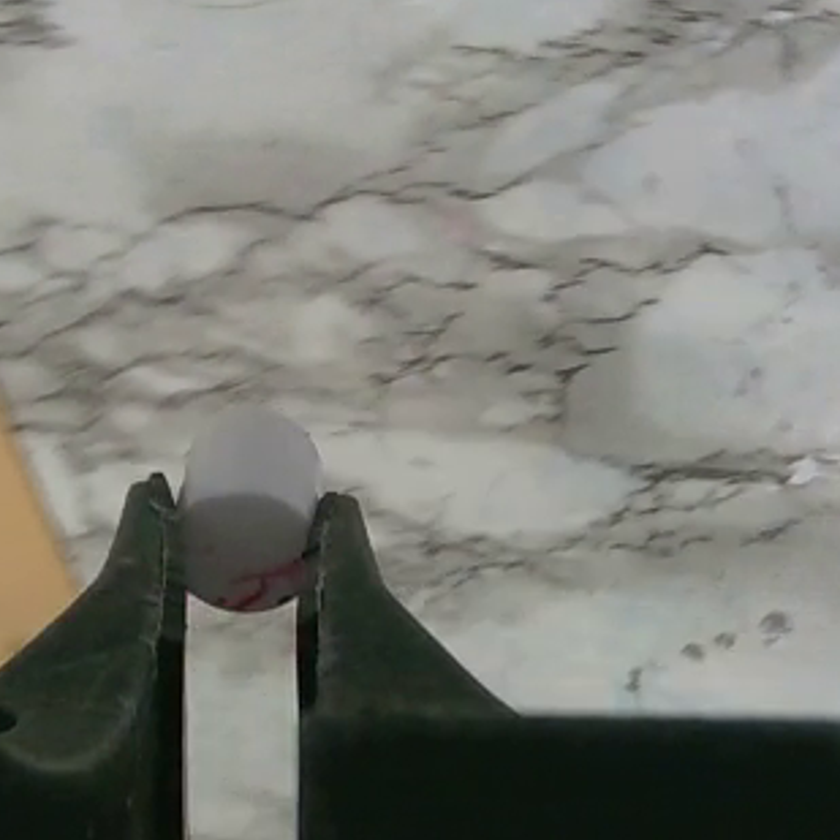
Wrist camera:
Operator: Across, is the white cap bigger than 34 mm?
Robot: No
